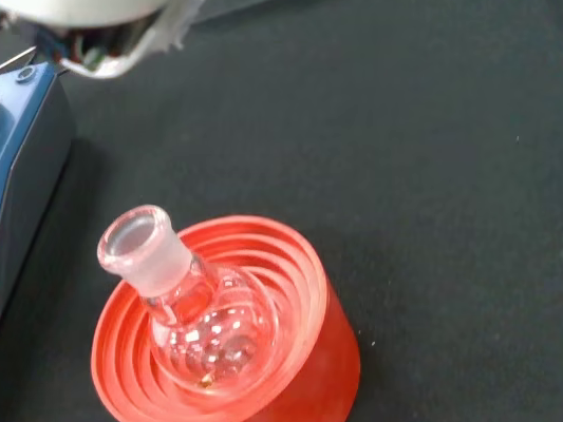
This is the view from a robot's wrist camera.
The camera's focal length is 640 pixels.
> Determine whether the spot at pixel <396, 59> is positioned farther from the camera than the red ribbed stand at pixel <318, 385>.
yes
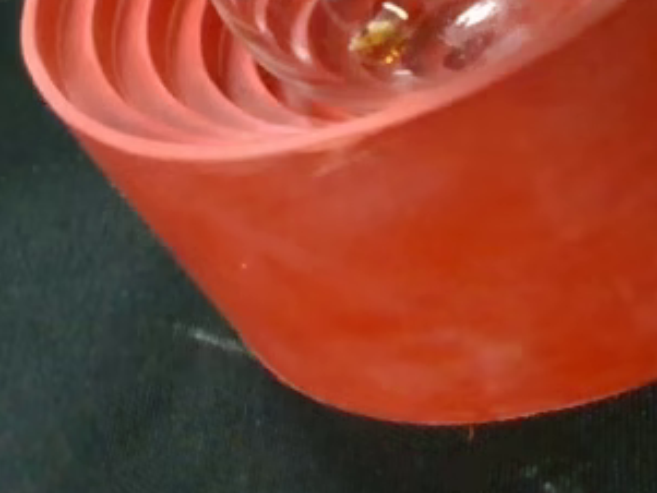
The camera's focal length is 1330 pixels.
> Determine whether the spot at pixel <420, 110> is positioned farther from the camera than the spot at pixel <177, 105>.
no
